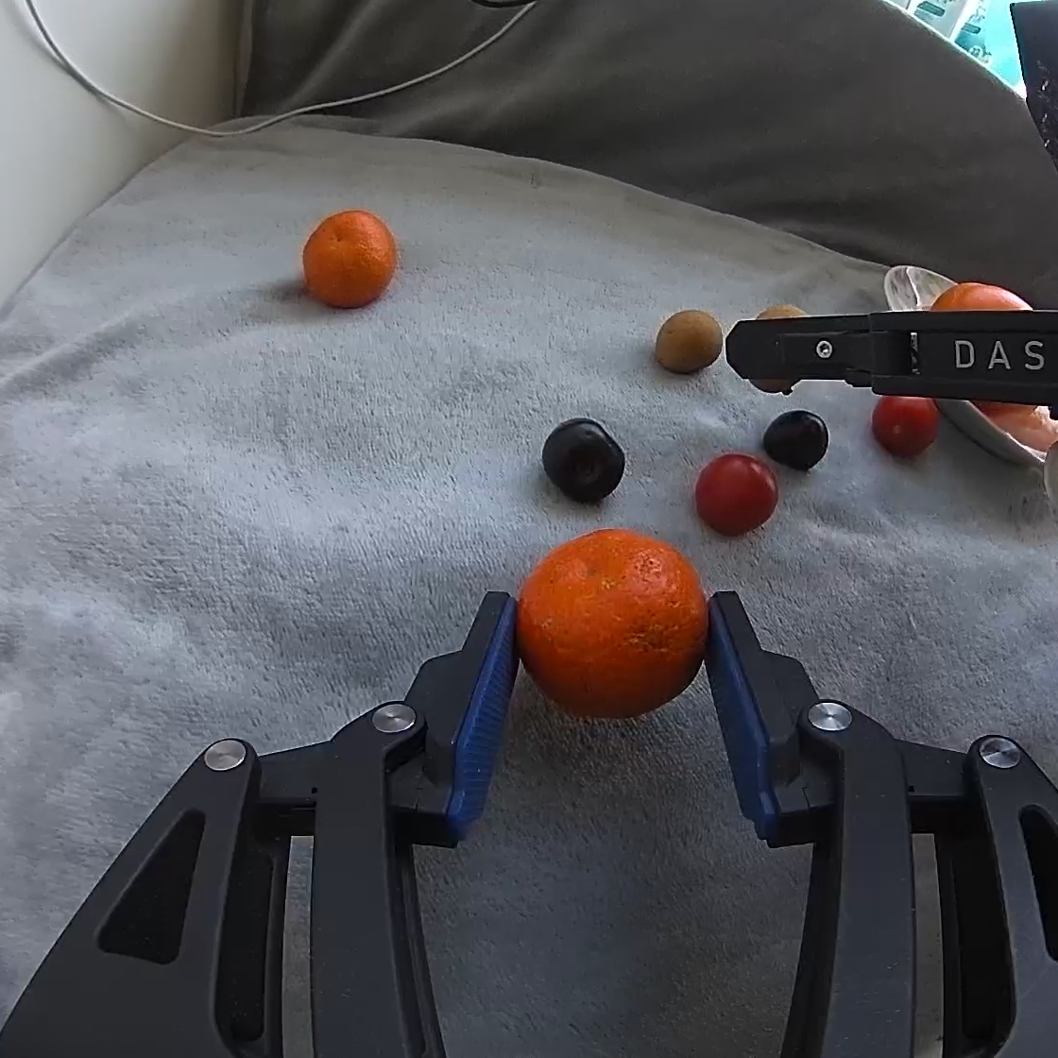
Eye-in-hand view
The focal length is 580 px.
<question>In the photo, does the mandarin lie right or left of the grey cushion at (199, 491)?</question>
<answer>Right</answer>
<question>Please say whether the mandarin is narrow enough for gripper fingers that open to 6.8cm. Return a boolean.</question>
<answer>True</answer>
